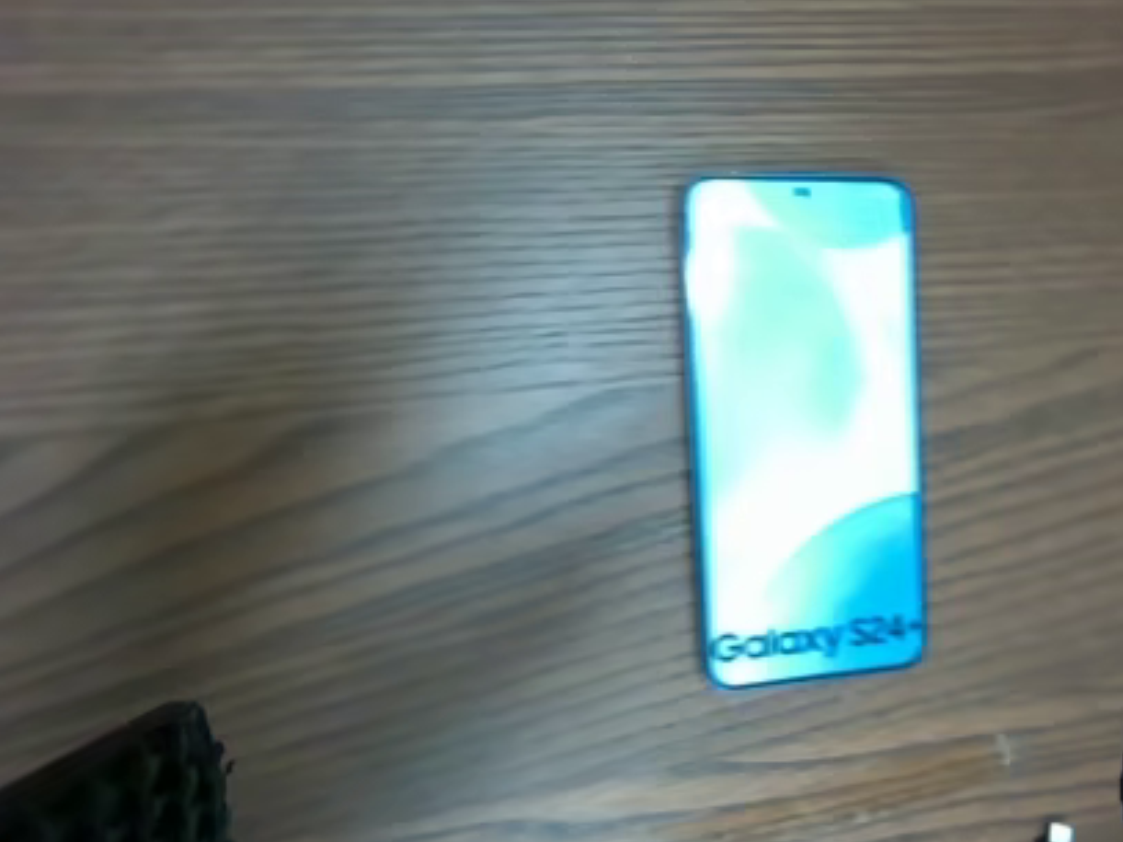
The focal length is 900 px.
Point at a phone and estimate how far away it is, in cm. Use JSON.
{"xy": [796, 241], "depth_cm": 27.8}
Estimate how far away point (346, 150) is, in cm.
25.2
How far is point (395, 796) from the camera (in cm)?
25.9
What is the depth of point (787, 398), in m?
0.279
